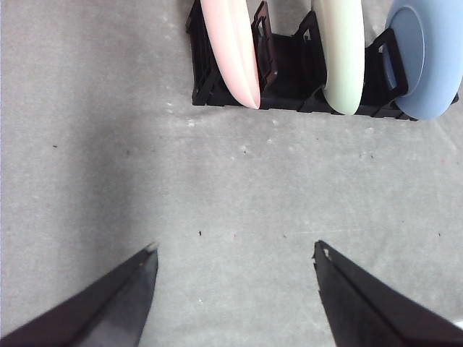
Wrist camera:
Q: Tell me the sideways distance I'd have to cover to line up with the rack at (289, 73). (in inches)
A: It's 3 inches to the right.
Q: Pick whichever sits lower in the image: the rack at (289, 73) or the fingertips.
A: The fingertips are lower in the image.
